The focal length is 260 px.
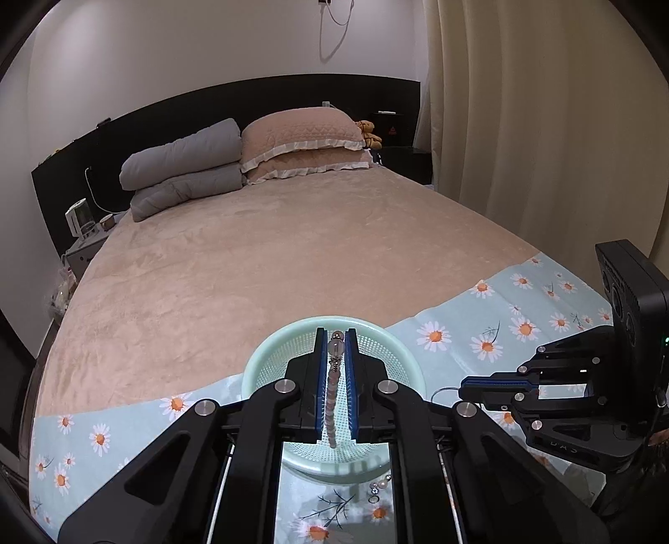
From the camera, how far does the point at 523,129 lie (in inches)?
33.81

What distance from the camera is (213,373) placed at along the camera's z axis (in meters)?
0.347

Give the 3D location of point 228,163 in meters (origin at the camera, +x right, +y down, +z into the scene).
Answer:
(-0.499, -0.517, 1.078)

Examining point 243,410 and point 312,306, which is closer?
point 243,410

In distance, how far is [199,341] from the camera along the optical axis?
39.9 cm

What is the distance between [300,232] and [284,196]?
1.123 ft

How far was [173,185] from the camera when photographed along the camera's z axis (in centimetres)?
96.3

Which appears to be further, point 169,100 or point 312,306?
point 169,100

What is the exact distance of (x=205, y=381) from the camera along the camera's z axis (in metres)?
0.332

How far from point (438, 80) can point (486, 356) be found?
1.579 meters

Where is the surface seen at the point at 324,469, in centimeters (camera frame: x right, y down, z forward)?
(-0.9, 18.0, 18.6)

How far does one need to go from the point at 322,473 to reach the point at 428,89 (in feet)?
6.267

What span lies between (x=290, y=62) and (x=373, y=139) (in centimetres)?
75.1

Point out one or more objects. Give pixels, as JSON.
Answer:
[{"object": "thin wire hoop", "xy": [443, 391]}]

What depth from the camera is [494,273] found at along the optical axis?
51.5 centimetres

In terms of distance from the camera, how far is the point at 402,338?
398 millimetres

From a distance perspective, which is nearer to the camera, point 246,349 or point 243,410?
point 243,410

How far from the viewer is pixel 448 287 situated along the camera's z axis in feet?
1.616
